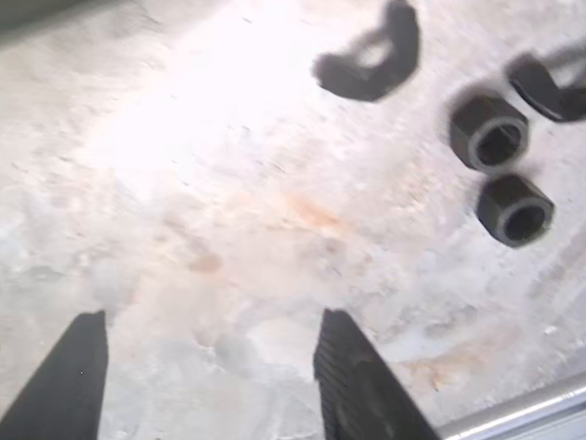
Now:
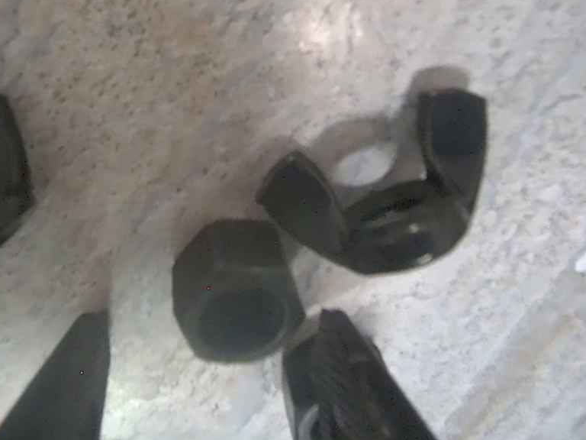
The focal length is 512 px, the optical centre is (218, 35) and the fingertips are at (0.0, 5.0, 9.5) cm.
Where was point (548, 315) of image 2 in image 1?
out of view
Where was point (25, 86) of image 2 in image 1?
[419, 5]
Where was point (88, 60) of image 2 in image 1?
out of view
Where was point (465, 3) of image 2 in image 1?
out of view
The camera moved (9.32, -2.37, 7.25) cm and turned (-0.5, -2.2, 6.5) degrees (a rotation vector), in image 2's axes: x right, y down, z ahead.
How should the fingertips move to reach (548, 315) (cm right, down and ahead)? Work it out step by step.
Match in image 1: out of view, so can't triangulate
Depth by eye ≈ 11.2 cm
Right of the camera ≈ 7.3 cm
Down from the camera ≈ 5.7 cm
From the fingertips = (right, down, depth) - fingertips = (7.3, 5.7, 11.2) - (0.0, 5.0, 9.5) = (7.3, 0.7, 1.7) cm
If I closed now, would that point be between the fingertips? no
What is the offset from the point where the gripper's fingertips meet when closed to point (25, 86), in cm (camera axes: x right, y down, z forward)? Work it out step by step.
Match in image 1: (419, 5)
Lens distortion: small
With the camera's turn undone = (419, 5) rotated by (0.5, 2.2, -6.5) degrees = (437, -24)
Shift in x = 437 - 25 = 412 px
Pixels from centre = 437 - 218 = 219 px
Depth = (focal length * move right - pixels from centre * move ahead) / shift = (512 * 9.32 - 219 * 7.25) / 412 = (4771.84 - 1587.75) / 412 = 3184.09 / 412 = 7.7 cm
Right of the camera = (x - centre x) * depth / focal length = (25 - 218) * 7.7 / 512 = -2.9 cm
Down from the camera = (y - centre y) * depth / focal length = (86 - 35) * 7.7 / 512 = 0.8 cm
From the fingertips = (right, down, depth) - fingertips = (-2.9, 0.8, 7.7) - (0.0, 5.0, 9.5) = (-2.9, -4.2, -1.8) cm
If I closed now, would that point be between the fingertips? no
